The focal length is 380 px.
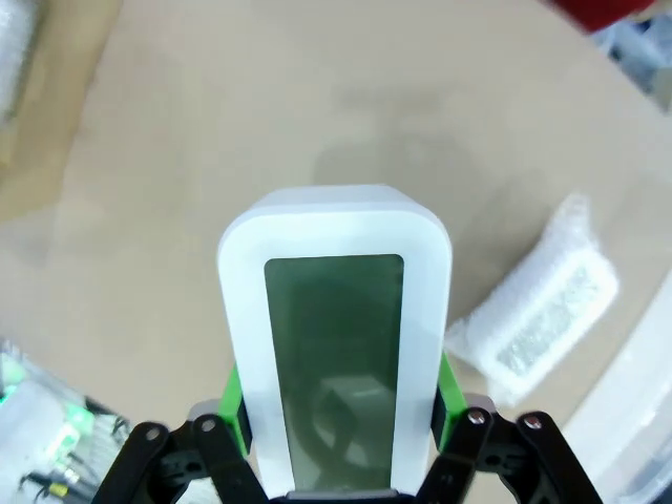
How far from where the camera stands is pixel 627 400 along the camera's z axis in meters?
0.381

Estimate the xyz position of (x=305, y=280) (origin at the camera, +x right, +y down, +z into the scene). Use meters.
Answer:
(-0.009, 0.006, 0.103)

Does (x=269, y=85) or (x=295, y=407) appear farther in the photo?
(x=269, y=85)

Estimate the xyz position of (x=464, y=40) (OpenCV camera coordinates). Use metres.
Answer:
(0.105, -0.181, 0.267)

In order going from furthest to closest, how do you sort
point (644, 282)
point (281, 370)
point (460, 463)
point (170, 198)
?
1. point (644, 282)
2. point (170, 198)
3. point (281, 370)
4. point (460, 463)

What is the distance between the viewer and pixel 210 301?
0.339m

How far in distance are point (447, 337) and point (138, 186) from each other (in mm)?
311

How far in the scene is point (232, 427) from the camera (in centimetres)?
10.5

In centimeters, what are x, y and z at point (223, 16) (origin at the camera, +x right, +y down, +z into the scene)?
(-9.4, -20.1, 26.1)

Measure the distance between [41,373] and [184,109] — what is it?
1.929ft

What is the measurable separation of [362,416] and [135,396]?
365 millimetres

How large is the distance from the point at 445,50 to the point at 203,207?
241 millimetres

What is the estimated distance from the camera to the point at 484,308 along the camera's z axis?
319 millimetres

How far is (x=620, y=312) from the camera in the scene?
0.342 metres

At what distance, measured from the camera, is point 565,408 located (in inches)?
14.99

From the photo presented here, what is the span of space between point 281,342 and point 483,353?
0.238 m

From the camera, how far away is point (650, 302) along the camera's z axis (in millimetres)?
339

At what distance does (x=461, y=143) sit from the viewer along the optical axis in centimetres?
29.5

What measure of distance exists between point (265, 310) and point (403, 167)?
0.228m

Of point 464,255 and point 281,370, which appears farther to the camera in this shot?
point 464,255

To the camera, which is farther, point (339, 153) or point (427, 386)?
point (339, 153)

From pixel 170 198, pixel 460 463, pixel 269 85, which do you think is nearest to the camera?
pixel 460 463

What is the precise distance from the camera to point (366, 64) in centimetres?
27.6
